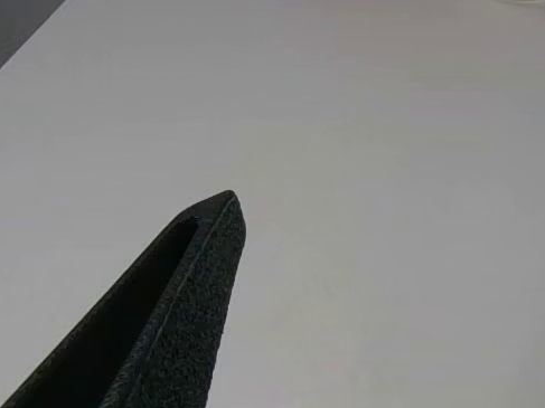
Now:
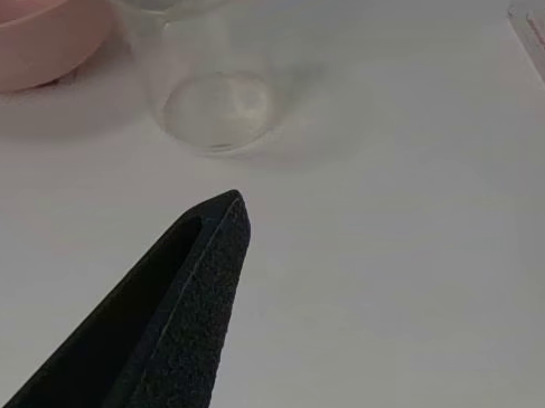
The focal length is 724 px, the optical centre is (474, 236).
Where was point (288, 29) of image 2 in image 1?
out of view
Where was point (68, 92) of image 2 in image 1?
out of view
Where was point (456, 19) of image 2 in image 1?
out of view
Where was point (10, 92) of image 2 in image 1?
out of view
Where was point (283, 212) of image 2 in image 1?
out of view
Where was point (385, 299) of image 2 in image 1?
out of view
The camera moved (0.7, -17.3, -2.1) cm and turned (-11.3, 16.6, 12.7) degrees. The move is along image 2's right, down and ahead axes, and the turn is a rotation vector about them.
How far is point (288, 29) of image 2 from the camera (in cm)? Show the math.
Same point in image 1: out of view, so can't triangulate
Estimated depth: about 48.2 cm
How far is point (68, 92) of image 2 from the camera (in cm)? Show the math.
Same point in image 1: out of view, so can't triangulate
Estimated depth: about 44.1 cm
